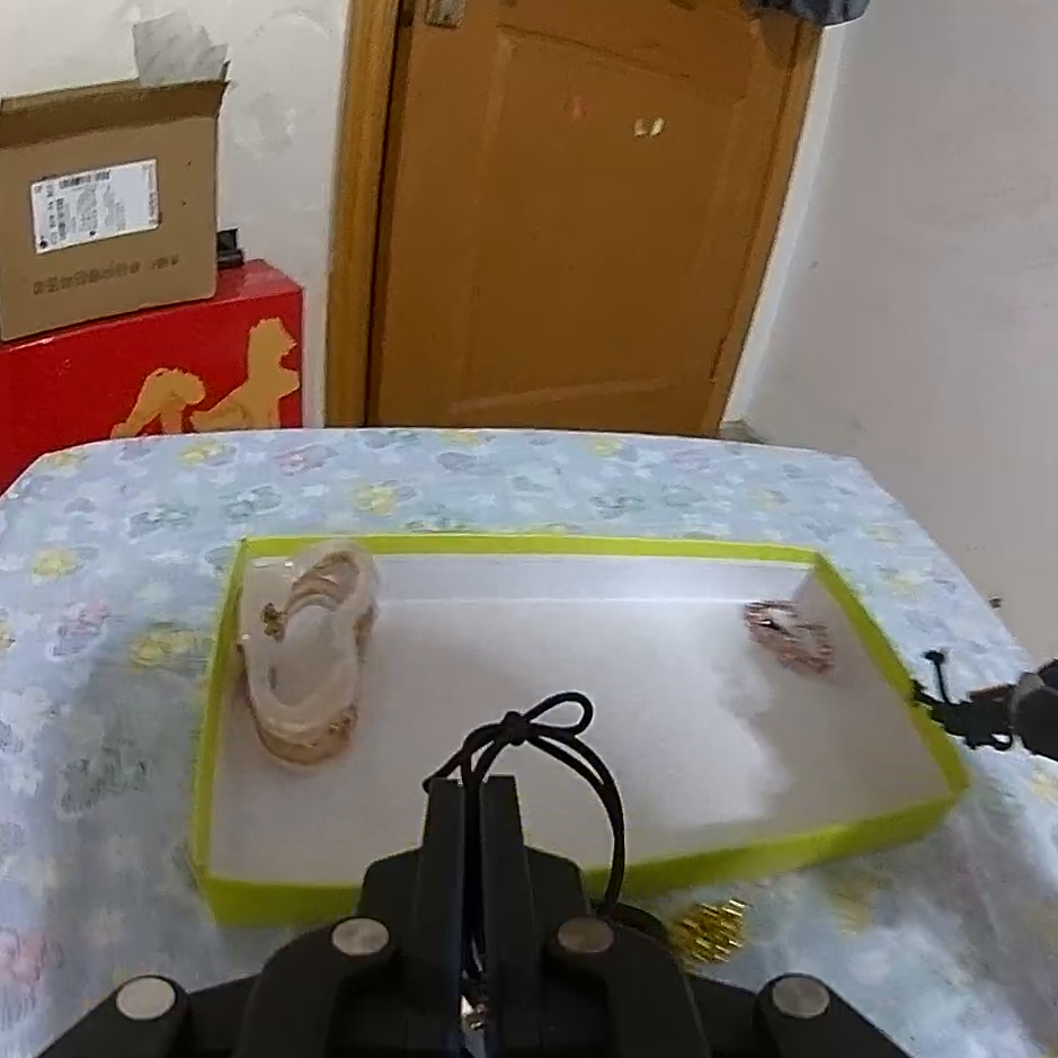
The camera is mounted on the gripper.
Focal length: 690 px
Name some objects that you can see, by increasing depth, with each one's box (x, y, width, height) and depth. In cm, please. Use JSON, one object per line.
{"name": "beige hair claw clip", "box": [238, 541, 139, 224], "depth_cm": 23.9}
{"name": "white tray", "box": [192, 535, 774, 388], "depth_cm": 25.4}

